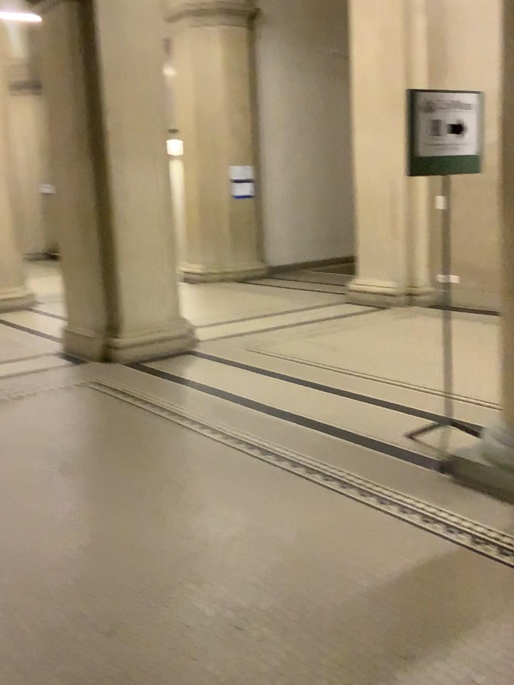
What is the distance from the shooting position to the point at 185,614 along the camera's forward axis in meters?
2.59

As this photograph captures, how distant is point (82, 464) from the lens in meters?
4.07

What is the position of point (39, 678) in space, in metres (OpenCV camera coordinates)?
(-0.64, 0.99, 2.29)

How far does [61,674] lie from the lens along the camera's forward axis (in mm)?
2307

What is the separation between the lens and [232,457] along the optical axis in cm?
409

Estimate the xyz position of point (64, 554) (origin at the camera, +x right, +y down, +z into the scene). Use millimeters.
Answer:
(-764, 837, 3067)

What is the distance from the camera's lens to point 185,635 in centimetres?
247

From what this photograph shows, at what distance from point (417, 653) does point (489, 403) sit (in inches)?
102

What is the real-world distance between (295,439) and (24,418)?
1.84m

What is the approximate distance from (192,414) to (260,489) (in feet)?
4.41

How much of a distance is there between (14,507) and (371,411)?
219 cm

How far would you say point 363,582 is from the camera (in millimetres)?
2733

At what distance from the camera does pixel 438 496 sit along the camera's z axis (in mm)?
3433

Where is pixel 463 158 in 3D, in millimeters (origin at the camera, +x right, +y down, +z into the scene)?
(1010, -900, 3664)

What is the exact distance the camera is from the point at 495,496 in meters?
3.40

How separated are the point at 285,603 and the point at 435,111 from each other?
2.33 m

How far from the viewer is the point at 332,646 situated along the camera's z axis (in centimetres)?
238
